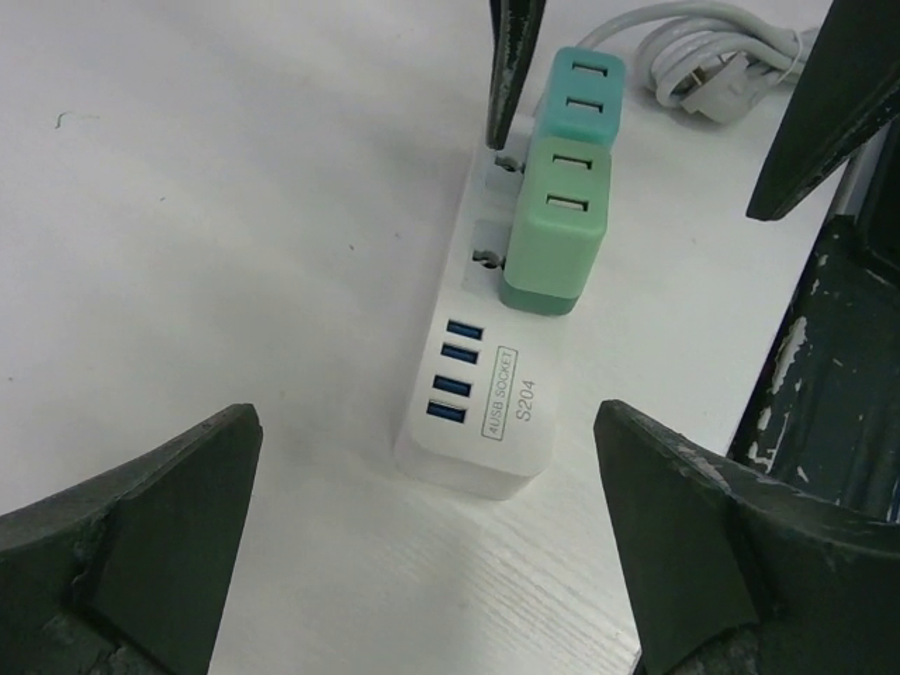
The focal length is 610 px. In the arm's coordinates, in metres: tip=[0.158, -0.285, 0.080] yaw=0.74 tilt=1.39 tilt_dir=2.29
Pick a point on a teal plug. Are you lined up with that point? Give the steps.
Teal plug: at (585, 87)
Spot straight below the gripper: (398, 493)
Error right in the image ≈ 0.053 m
Error up in the image ≈ 0.119 m
Image right, in the arm's axes = (cos(yaw), sin(yaw)) = (cos(0.74), sin(0.74)) = (0.738, 0.674)
Image up, in the arm's axes = (-sin(yaw), cos(yaw)) = (-0.674, 0.738)
Move = error right × image right + error up × image up = 0.053 × (0.738, 0.674) + 0.119 × (-0.674, 0.738) = (-0.041, 0.124) m
New position = tip + move = (0.158, -0.285) + (-0.041, 0.124) = (0.117, -0.161) m
Distance to move = √((-0.041)² + 0.124²) = 0.131 m
Lined up (within 0.02 m)? 0.131 ≥ 0.02, so no
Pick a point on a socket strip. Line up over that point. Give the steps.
Socket strip: at (477, 428)
Spot straight below the gripper: (398, 493)
Error right in the image ≈ 0.022 m
Error up in the image ≈ 0.014 m
Image right, in the arm's axes = (cos(yaw), sin(yaw)) = (cos(0.74), sin(0.74)) = (0.738, 0.674)
Image up, in the arm's axes = (-sin(yaw), cos(yaw)) = (-0.674, 0.738)
Move = error right × image right + error up × image up = 0.022 × (0.738, 0.674) + 0.014 × (-0.674, 0.738) = (0.007, 0.025) m
New position = tip + move = (0.158, -0.285) + (0.007, 0.025) = (0.165, -0.260) m
Distance to move = √(0.007² + 0.025²) = 0.026 m
Lined up before moving (within 0.02 m)? 0.026 ≥ 0.02, so no
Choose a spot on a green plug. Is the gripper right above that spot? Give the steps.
Green plug: at (560, 221)
Spot straight below the gripper: (398, 493)
Error right in the image ≈ 0.038 m
Error up in the image ≈ 0.060 m
Image right, in the arm's axes = (cos(yaw), sin(yaw)) = (cos(0.74), sin(0.74)) = (0.738, 0.674)
Image up, in the arm's axes = (-sin(yaw), cos(yaw)) = (-0.674, 0.738)
Move = error right × image right + error up × image up = 0.038 × (0.738, 0.674) + 0.060 × (-0.674, 0.738) = (-0.012, 0.070) m
New position = tip + move = (0.158, -0.285) + (-0.012, 0.070) = (0.146, -0.215) m
Distance to move = √((-0.012)² + 0.070²) = 0.071 m
Lined up (within 0.02 m)? 0.071 ≥ 0.02, so no
